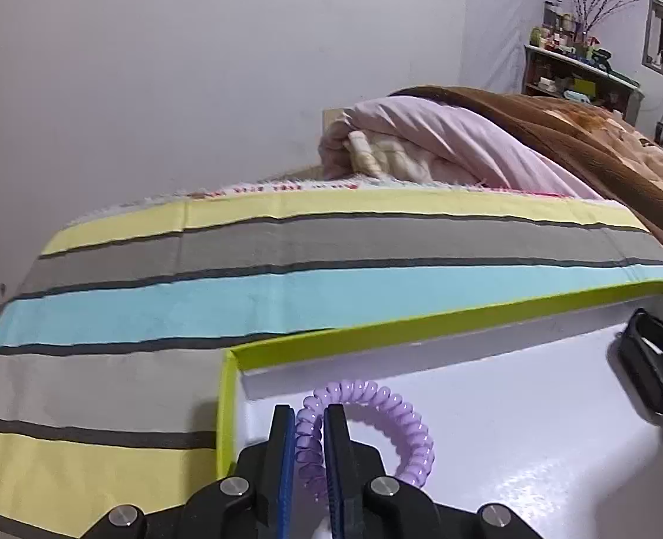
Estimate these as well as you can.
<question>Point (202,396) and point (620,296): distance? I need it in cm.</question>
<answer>23.2cm</answer>
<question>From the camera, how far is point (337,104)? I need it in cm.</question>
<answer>125.9cm</answer>
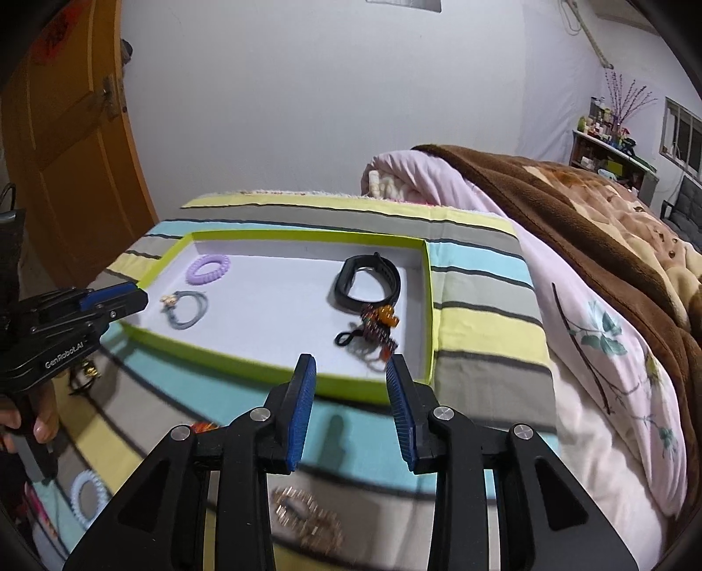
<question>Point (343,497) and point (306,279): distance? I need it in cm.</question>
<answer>19.2cm</answer>
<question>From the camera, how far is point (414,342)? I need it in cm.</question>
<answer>19.8cm</answer>
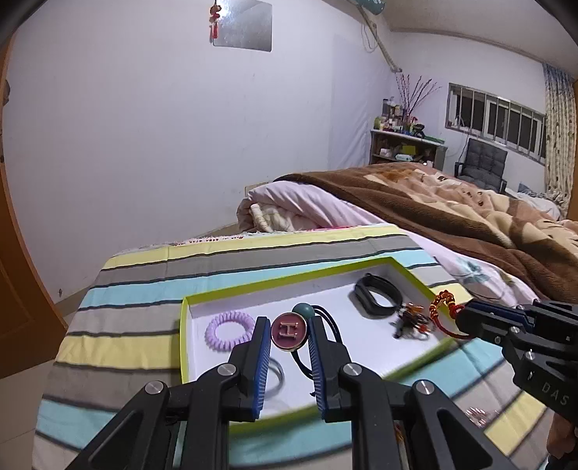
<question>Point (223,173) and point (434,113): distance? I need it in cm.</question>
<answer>228.3cm</answer>
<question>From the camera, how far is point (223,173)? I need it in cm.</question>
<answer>131.4cm</answer>
